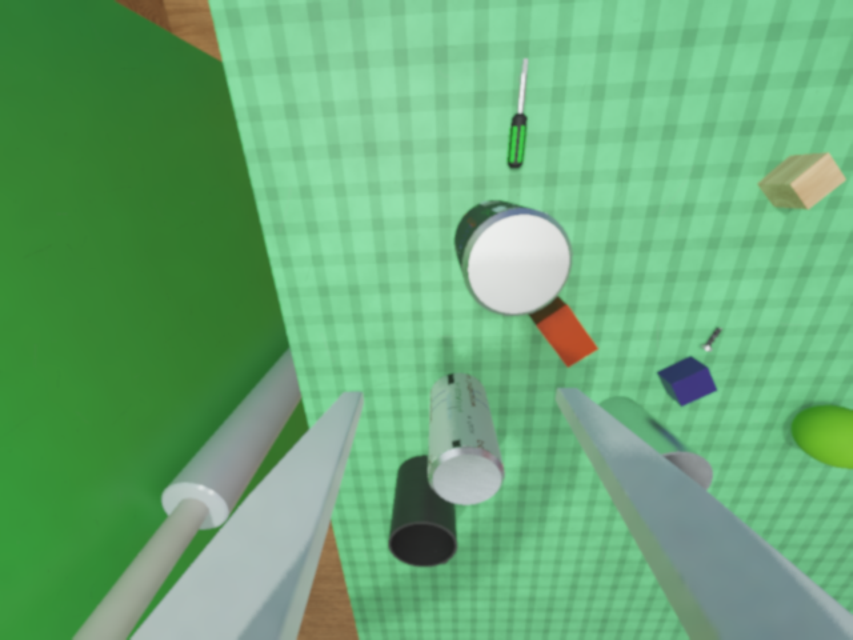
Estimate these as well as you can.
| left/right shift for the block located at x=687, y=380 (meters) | 0.260 to the right |
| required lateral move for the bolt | right |
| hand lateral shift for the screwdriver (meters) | 0.061 to the right |
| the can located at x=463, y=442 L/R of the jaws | right |
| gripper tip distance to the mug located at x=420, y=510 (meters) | 0.289 |
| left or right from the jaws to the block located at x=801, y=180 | right |
